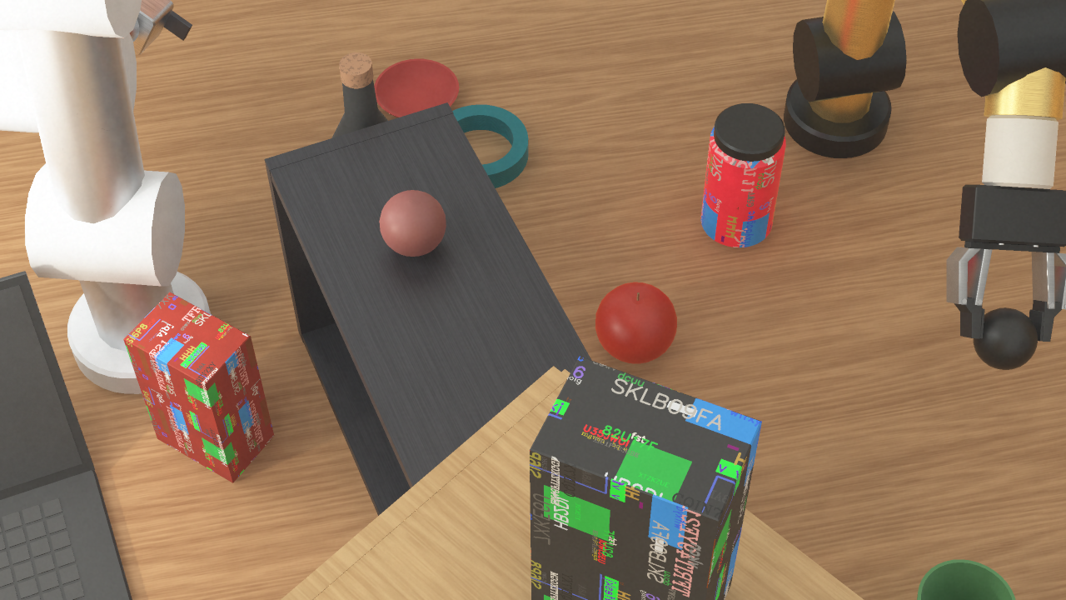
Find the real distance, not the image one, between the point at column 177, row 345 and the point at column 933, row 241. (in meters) 0.81
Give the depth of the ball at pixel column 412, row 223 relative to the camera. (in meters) 1.36
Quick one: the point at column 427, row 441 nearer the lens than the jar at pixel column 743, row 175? yes
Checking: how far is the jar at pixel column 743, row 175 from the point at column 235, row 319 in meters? 0.54
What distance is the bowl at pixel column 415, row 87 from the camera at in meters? 1.89
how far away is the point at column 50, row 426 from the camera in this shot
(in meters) 1.54
